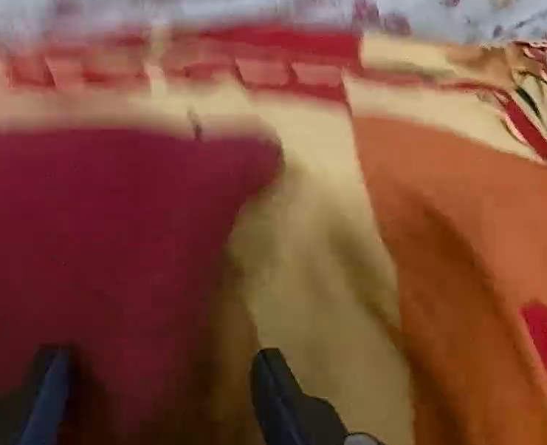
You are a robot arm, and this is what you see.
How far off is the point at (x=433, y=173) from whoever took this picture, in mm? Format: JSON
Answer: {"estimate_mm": 214}
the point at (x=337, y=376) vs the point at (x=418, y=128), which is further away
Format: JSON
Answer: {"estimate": "point at (x=418, y=128)"}
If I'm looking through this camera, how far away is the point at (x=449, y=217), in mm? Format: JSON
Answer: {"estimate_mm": 190}
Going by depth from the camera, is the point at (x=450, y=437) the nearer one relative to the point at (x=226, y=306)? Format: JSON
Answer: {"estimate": true}
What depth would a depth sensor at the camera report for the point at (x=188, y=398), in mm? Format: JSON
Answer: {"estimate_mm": 141}
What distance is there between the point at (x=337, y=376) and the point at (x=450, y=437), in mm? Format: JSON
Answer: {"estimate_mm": 45}
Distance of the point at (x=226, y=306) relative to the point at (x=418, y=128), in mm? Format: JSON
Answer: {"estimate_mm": 152}
